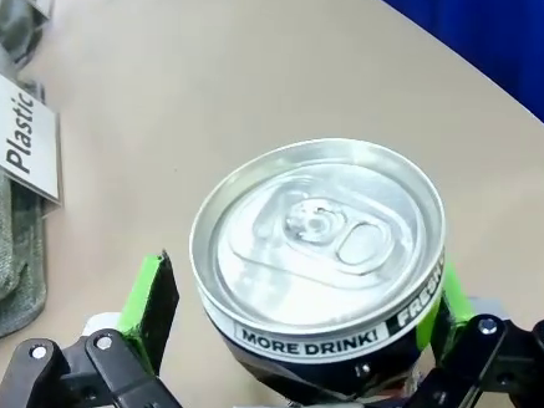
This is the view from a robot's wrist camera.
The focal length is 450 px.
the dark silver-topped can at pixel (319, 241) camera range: 9.7 centimeters.
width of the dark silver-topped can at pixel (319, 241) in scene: 5.4 centimeters.
